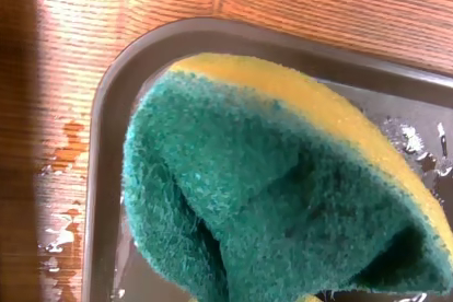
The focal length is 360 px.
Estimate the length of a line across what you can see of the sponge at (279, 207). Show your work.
Physical span: about 4.8 cm
Opposite edges: (193, 294), (367, 120)
Apparent span = sqrt((367 - 193)^2 + (294 - 120)^2) = 246 px
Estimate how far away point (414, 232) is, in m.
0.061
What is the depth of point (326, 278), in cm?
6.6
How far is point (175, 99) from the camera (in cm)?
6.1
